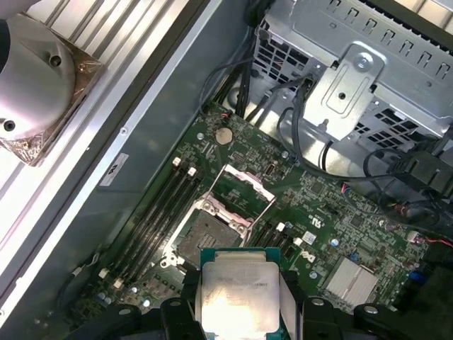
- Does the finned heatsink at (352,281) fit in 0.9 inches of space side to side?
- No
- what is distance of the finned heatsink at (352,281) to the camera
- 12.1 inches
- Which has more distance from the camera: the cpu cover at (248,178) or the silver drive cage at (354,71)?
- The cpu cover
